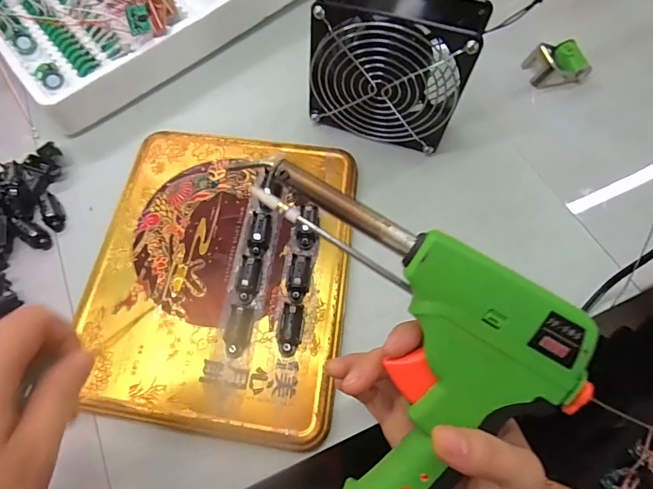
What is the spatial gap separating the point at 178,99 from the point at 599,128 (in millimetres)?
399

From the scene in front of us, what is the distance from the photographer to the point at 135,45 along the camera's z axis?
1.250 ft

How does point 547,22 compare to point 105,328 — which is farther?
point 547,22

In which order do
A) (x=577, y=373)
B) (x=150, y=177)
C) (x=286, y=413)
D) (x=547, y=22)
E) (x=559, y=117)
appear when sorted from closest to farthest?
1. (x=577, y=373)
2. (x=286, y=413)
3. (x=150, y=177)
4. (x=559, y=117)
5. (x=547, y=22)

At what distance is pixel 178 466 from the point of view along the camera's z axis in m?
0.280

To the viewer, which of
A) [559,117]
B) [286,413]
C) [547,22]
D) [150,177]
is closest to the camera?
[286,413]

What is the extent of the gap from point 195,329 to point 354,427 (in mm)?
128

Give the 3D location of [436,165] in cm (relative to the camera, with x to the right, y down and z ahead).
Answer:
(9.7, -7.1, 38.7)

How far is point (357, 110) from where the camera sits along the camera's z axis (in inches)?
14.17

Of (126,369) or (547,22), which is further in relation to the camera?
(547,22)

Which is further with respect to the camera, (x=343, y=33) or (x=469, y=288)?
(x=343, y=33)

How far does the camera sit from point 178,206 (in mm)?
335

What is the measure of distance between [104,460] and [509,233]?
35.2 centimetres

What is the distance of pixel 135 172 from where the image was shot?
13.73 inches

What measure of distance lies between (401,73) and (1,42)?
37.5 cm

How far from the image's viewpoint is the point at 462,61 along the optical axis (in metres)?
0.303

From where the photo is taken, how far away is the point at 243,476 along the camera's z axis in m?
0.280

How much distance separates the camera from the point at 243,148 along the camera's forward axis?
363 millimetres

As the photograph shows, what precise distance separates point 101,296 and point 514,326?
274 mm

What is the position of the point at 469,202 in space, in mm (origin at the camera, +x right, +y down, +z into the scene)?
(123, -37, 379)

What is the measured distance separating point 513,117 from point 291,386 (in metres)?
0.315

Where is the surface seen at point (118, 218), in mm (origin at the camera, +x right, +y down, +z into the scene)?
(-173, -22, 332)

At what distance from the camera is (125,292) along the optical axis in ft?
0.988
